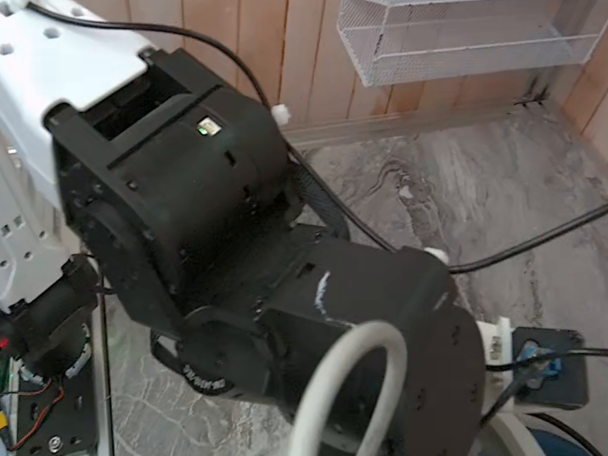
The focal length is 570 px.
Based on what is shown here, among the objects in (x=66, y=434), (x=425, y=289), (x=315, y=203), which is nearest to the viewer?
(x=425, y=289)

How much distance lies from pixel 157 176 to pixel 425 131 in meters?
0.709

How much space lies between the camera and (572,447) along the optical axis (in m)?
0.555

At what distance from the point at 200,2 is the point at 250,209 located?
555 millimetres

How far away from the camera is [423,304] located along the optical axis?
0.615 feet

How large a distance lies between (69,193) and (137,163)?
0.034m

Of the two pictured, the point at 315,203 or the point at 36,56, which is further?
the point at 315,203

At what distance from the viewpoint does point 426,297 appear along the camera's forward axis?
0.621ft

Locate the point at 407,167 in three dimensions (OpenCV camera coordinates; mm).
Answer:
(143, -83, 805)

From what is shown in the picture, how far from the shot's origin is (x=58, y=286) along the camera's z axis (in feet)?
1.546

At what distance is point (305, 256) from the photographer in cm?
21.8

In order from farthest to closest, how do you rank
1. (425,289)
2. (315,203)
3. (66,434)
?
(66,434) > (315,203) > (425,289)

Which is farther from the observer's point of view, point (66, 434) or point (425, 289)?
point (66, 434)

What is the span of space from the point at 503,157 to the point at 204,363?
0.698 m

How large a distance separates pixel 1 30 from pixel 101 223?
0.082 metres

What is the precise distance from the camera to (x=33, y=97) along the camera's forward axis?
20.0cm

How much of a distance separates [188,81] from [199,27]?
0.550 m

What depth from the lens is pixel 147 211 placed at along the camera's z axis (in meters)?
0.190

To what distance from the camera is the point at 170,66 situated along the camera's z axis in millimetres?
218

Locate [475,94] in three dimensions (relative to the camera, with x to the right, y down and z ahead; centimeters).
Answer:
(28.5, -21.3, 94.7)

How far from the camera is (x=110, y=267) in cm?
21.6

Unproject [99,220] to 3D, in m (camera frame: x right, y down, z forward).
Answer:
(-0.072, -0.003, 0.200)
